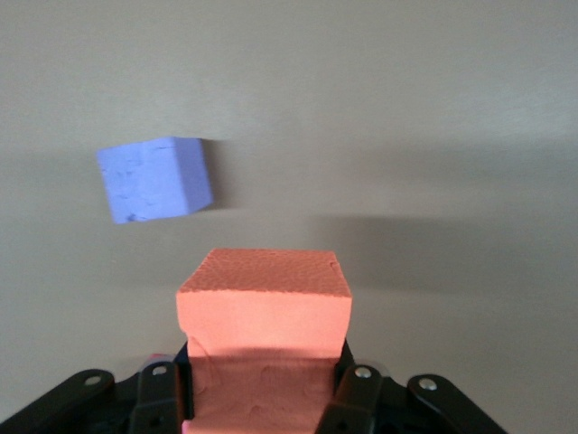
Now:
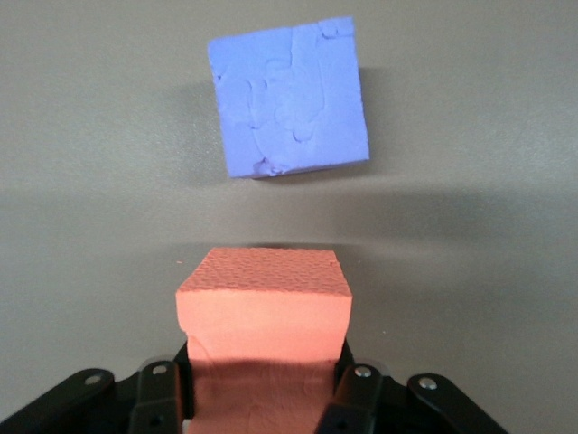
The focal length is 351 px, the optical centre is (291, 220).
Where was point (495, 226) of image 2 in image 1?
[306, 240]
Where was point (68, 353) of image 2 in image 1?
[53, 314]
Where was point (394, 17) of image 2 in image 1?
[232, 107]
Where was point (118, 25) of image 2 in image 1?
[62, 113]
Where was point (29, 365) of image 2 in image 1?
[31, 321]
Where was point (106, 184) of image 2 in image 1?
[65, 213]
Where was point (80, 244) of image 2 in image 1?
[53, 249]
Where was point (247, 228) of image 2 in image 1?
[152, 240]
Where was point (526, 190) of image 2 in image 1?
[324, 217]
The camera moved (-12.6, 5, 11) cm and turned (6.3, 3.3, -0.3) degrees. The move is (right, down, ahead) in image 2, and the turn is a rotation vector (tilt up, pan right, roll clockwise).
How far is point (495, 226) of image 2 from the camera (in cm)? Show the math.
In image 1: (306, 240)
Lens distortion: small
Without the rotation = (306, 240) rotated by (-6.3, -3.3, 0.3) degrees = (286, 279)
Shift in x = 286 - 495 = -209 px
Pixels from centre = 286 - 291 = -5 px
Depth = (focal length × move right - pixels from centre × move ahead) / shift = (351 × (-12.6) - (-5) × 11) / (-209) = (-4422.6 - (-55)) / (-209) = -4367.6 / (-209) = 20.9 cm
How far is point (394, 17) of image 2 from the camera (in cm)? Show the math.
In image 1: (232, 107)
Lens distortion: small
Without the rotation = (232, 107) rotated by (-6.3, -3.3, 0.3) degrees = (213, 147)
Shift in x = 213 - 394 = -181 px
Pixels from centre = 213 - 291 = -78 px
Depth = (focal length × move right - pixels from centre × move ahead) / shift = (351 × (-12.6) - (-78) × 11) / (-181) = (-4422.6 - (-858)) / (-181) = -3564.6 / (-181) = 19.7 cm
